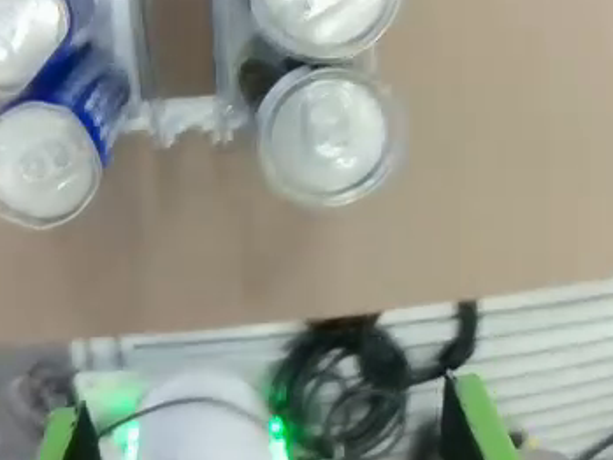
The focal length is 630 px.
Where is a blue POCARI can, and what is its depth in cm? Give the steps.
Pixel: (43, 148)
Endpoints: (16, 99), (100, 182)
Size in pixels = sqrt((100 - 16)^2 + (182 - 99)^2) = 118 px
Physical size: about 4.5 cm
Depth = focal length * physical size / size in pixels = 630 * 4.5 / 118 = 24.0 cm
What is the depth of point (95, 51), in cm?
32.7
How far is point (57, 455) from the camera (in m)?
0.125
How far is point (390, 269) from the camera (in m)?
0.428
